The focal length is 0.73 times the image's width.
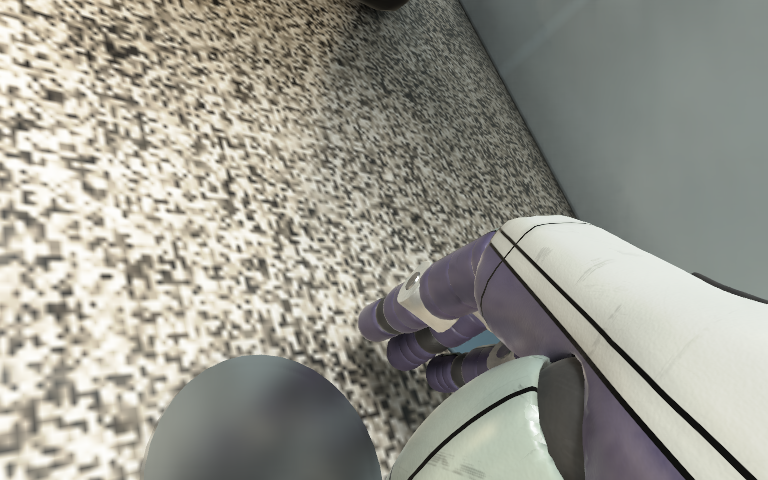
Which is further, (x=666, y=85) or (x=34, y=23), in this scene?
(x=666, y=85)

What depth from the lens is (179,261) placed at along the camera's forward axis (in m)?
0.192

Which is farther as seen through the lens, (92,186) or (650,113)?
(650,113)

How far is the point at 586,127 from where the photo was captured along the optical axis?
0.428m

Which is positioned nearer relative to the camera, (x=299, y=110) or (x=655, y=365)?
(x=655, y=365)

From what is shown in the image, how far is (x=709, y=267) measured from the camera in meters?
0.363

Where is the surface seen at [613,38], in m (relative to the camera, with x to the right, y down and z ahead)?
(0.169, -0.148, 0.417)

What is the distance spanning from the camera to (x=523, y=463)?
0.249 ft

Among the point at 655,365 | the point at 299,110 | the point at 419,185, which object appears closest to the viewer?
the point at 655,365

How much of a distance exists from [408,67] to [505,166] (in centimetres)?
9.7

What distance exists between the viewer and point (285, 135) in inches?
10.36

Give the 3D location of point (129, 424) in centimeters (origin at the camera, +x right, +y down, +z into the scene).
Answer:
(-6.9, 5.0, 15.5)

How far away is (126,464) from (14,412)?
0.030m

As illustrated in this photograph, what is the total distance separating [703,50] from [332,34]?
242 mm

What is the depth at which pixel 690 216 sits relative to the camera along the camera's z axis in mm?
373

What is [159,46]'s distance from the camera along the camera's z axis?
0.241 metres

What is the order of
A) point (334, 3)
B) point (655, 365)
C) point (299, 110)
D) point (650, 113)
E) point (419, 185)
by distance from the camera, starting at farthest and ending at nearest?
1. point (650, 113)
2. point (334, 3)
3. point (419, 185)
4. point (299, 110)
5. point (655, 365)

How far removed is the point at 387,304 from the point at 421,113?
209mm

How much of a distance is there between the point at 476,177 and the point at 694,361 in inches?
12.06

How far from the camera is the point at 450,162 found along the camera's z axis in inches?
13.89

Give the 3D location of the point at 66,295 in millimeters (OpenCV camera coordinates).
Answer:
(-90, 16, 162)

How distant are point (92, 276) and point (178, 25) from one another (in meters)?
0.138

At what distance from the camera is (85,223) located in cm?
17.7
